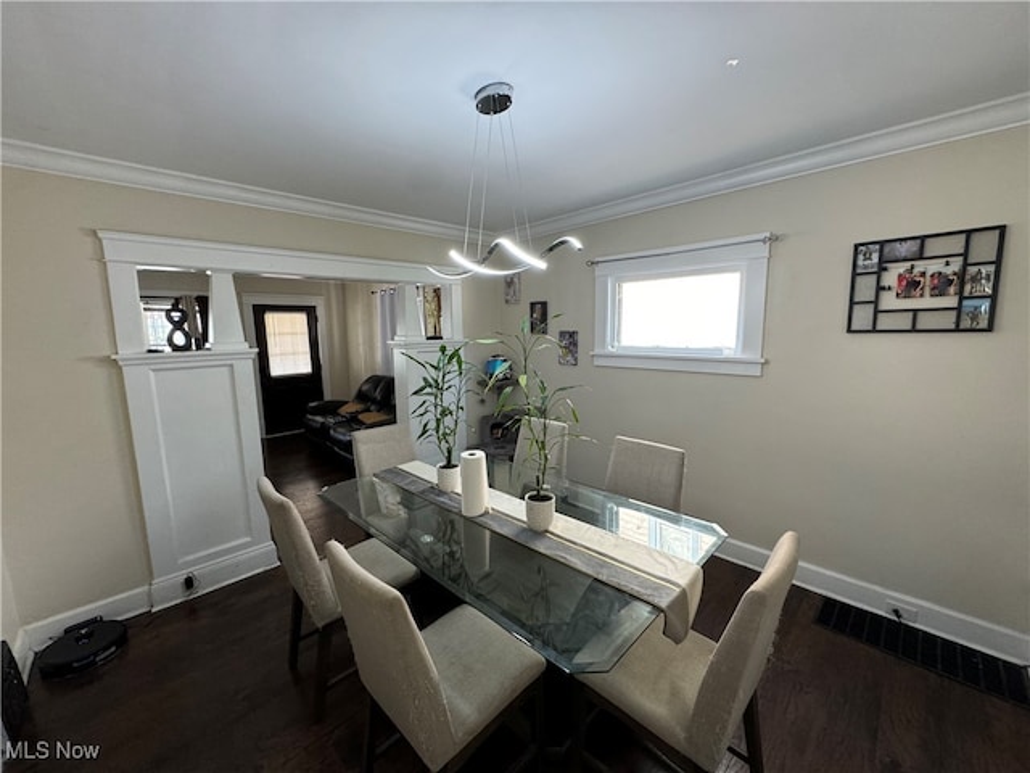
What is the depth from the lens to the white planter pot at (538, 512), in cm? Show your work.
Edges: (539, 491), (539, 532)
True size across the view ≈ 17.2 cm
Size in pixels = 532 - 491 = 41 px
Focal length ≈ 400 px
Distance from the camera = focal length · true size / size in pixels = 400 · 17.2 / 41 = 167.8 cm
